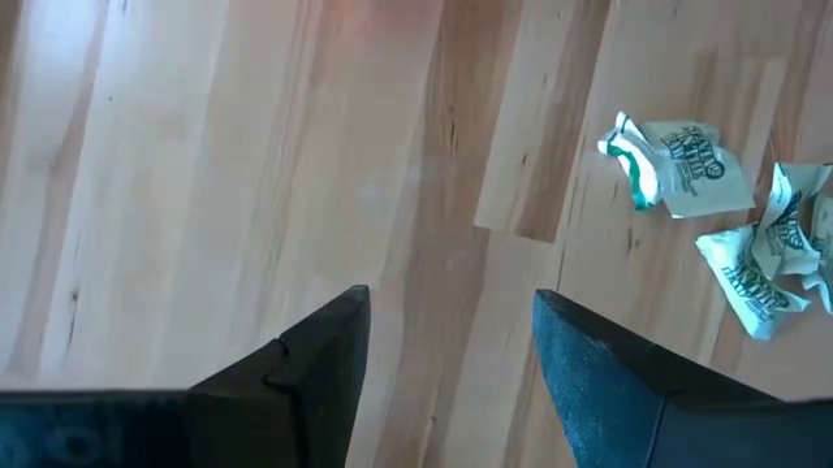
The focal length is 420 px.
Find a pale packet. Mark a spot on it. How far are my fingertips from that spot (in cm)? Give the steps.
Where the fingertips would meet: at (458, 311), depth ≈ 11.0 cm
Pale packet: at (785, 254), depth ≈ 19.5 cm
Ahead = object depth - fingertip depth = 19.5 - 11.0 = 8.5 cm
Right of the fingertips ≈ 16.1 cm
Down from the fingertips ≈ -1.2 cm
Total distance = sqrt(ahead^2 + right^2 + down^2) = sqrt(8.5^2 + 16.1^2 + (-1.2)^2) = 18.2 cm
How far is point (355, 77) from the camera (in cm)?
24.4
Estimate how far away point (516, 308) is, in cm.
22.7
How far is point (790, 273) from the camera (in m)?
0.192
